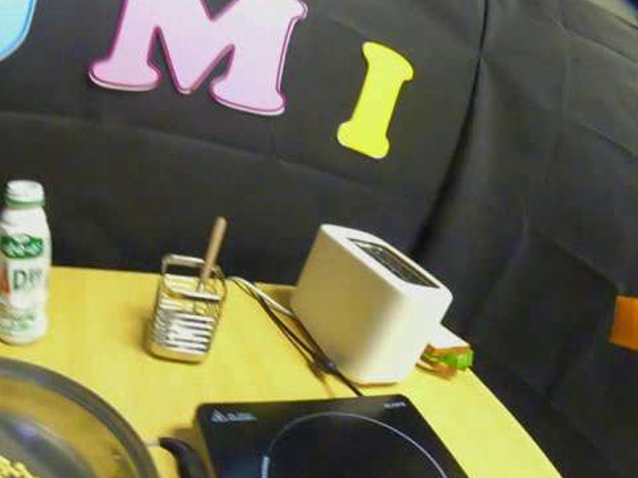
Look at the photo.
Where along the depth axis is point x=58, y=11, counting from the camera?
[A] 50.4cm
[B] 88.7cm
[A] 50.4cm
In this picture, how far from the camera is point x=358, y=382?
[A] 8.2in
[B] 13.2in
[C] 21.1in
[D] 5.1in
[C] 21.1in
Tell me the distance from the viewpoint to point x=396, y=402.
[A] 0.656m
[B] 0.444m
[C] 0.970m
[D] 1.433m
[B] 0.444m
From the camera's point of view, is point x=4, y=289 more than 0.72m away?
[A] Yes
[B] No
[B] No
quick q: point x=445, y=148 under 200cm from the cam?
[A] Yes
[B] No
[A] Yes
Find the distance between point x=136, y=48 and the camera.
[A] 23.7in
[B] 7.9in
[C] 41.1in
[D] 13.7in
[A] 23.7in
